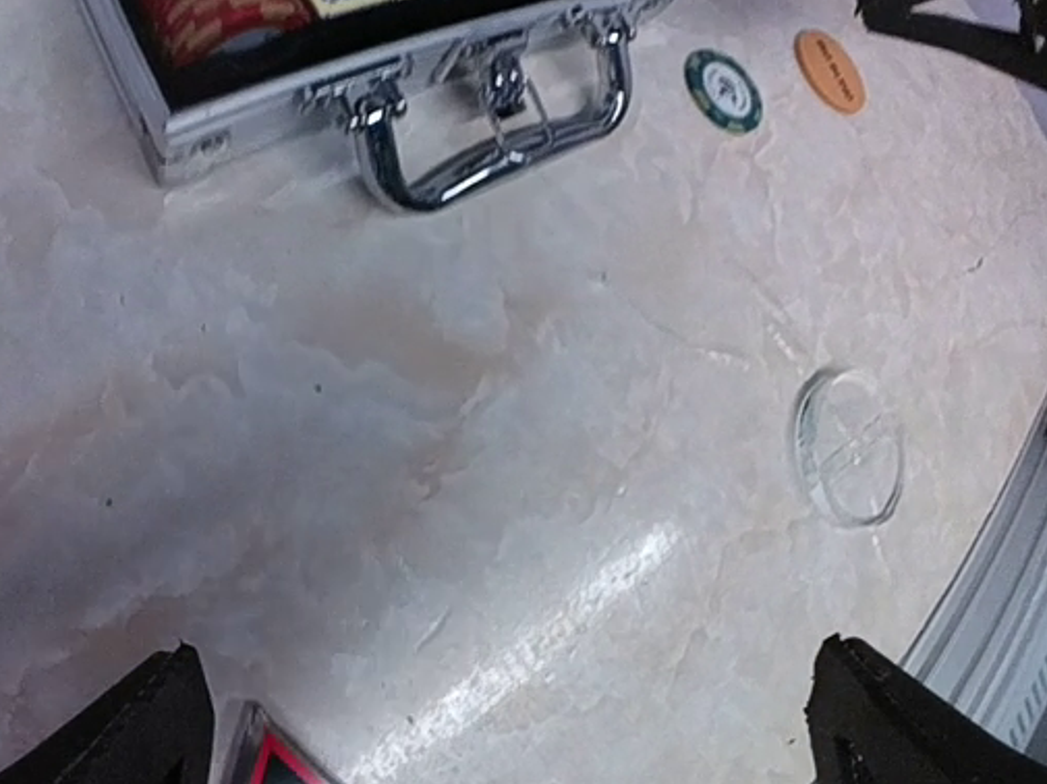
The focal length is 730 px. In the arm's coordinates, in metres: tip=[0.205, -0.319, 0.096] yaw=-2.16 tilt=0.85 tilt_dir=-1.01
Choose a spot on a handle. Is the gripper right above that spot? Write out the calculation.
Handle: at (517, 150)
Going straight down, the gripper lands at: (356, 633)
Error right in the picture ≈ 0.043 m
Error up in the picture ≈ 0.139 m
Picture right, in the arm's axes = (cos(yaw), sin(yaw)) = (cos(-2.16), sin(-2.16)) = (-0.556, -0.831)
Picture up, in the arm's axes = (-sin(yaw), cos(yaw)) = (0.831, -0.556)
Move = error right × picture right + error up × picture up = 0.043 × (-0.556, -0.831) + 0.139 × (0.831, -0.556) = (0.092, -0.113) m
New position = tip + move = (0.205, -0.319) + (0.092, -0.113) = (0.297, -0.432) m
Distance to move = √(0.092² + (-0.113)²) = 0.146 m
Lined up (within 0.02 m)? 0.146 ≥ 0.02, so no
